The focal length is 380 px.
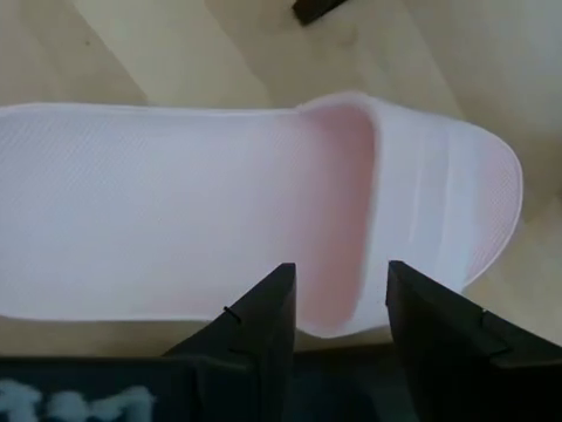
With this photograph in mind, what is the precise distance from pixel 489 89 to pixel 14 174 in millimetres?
263

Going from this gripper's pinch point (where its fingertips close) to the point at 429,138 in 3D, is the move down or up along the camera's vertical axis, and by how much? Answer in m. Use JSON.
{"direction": "up", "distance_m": 0.052}

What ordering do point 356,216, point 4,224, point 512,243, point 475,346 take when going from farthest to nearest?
point 512,243, point 356,216, point 4,224, point 475,346

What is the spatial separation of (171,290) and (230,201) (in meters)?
0.048

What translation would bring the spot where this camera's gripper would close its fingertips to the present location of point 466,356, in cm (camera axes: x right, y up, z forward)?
(1.3, -0.5, -4.8)

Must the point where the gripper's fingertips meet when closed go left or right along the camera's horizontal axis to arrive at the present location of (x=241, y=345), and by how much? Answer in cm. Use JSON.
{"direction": "left", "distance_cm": 2.3}

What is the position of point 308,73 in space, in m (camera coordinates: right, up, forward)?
(0.015, 0.074, 0.202)

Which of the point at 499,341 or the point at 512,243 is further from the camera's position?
the point at 512,243

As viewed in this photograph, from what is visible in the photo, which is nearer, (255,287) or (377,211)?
(255,287)

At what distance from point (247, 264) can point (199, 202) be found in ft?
0.122

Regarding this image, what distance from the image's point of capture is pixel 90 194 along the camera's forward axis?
0.549 ft

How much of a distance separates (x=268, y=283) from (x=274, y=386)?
0.023 meters

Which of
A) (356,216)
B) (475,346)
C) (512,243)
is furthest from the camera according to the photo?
(512,243)

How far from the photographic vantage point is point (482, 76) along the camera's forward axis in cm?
23.5

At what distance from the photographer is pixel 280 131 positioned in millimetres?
187

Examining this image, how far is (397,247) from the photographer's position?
16.6 cm

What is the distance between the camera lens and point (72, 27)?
166 millimetres

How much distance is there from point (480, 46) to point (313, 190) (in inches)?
5.97

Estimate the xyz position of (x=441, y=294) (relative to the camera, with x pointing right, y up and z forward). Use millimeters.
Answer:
(35, -18, 80)

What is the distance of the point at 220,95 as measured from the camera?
18.9cm

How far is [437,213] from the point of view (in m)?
0.177

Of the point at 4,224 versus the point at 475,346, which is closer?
the point at 475,346

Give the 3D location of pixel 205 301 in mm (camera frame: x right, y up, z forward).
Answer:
(-35, -42, 179)

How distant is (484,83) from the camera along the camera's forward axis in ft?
0.773

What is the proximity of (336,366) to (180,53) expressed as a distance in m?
0.173

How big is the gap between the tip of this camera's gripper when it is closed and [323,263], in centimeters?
8.7

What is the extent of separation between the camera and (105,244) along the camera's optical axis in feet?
0.560
